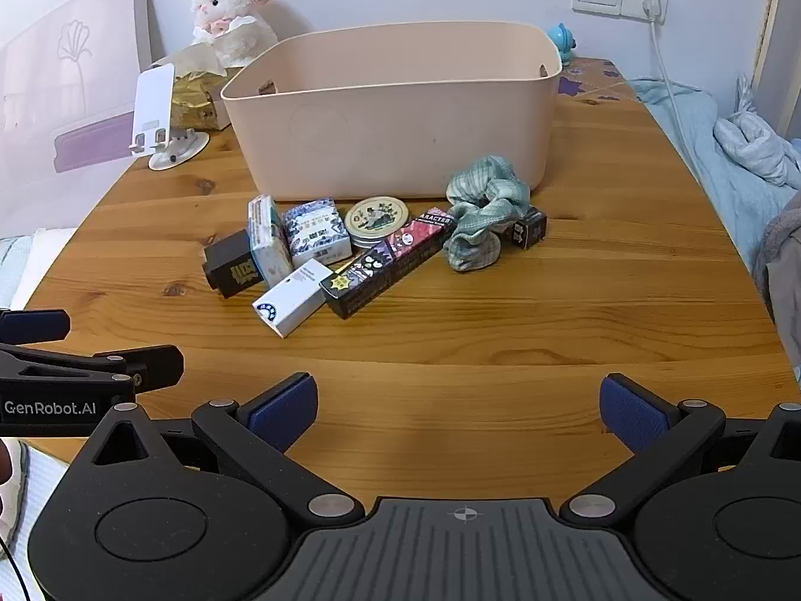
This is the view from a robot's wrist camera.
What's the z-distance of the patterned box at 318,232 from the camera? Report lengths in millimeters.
334 mm
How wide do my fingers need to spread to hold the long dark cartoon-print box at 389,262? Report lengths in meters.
0.032 m
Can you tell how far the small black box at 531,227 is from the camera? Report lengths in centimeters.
33.8 cm
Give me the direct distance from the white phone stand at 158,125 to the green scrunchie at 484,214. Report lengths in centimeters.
44.5 cm
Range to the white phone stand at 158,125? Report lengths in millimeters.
438 mm
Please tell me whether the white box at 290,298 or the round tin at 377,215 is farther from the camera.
The round tin
